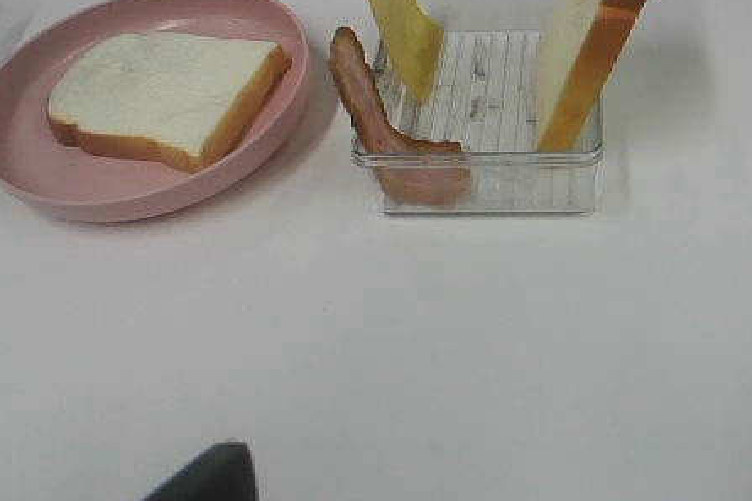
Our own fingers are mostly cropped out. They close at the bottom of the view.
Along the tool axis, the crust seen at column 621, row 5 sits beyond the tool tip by 332 mm.
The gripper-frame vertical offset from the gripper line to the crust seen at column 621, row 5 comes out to 45 mm up.
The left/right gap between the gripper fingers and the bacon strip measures 35 mm left.
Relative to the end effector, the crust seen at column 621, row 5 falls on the right.
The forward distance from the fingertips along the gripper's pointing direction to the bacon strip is 346 mm.
